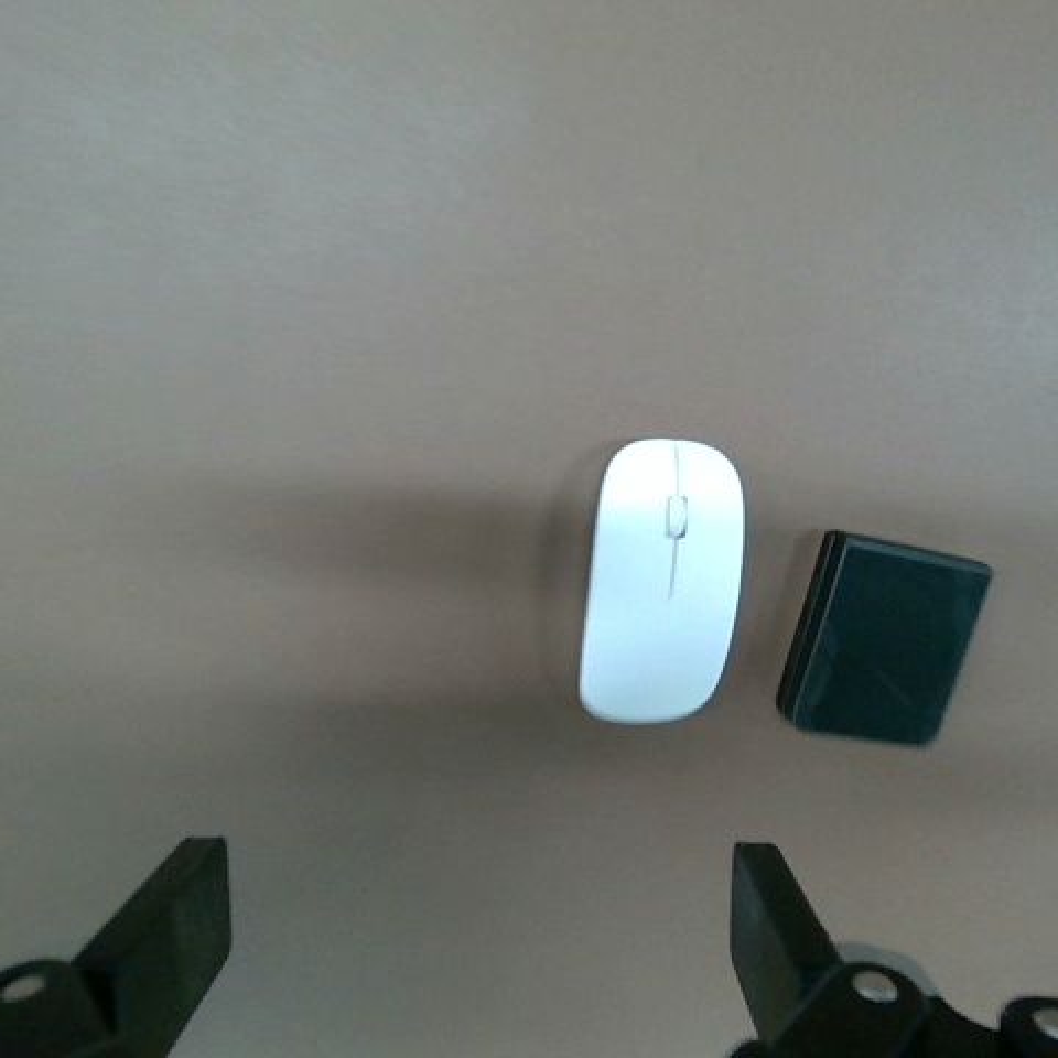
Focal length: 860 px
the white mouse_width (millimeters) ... 57
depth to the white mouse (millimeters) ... 317
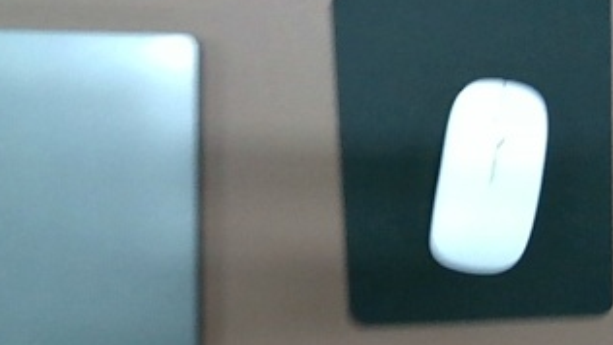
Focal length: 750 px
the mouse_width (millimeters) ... 62
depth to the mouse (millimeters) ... 452
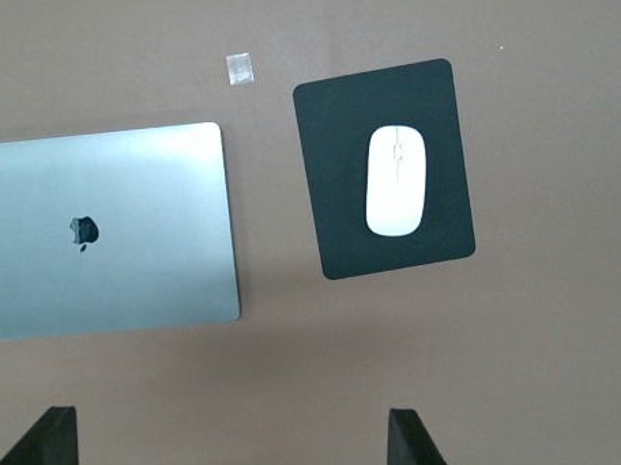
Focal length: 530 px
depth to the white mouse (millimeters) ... 542
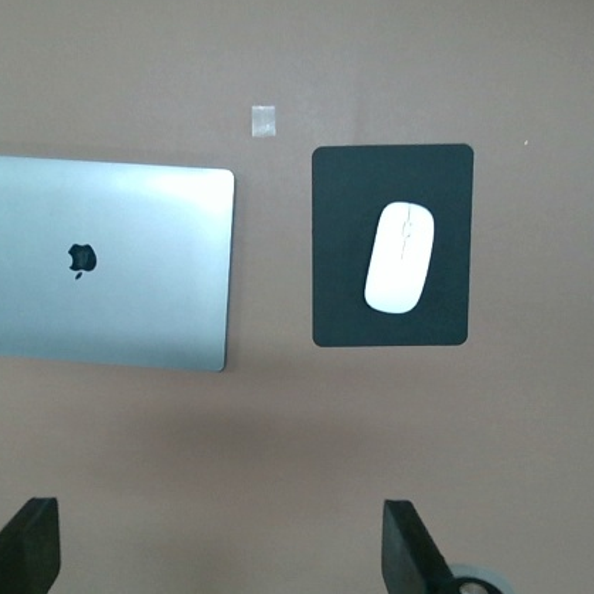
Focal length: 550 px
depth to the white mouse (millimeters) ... 565
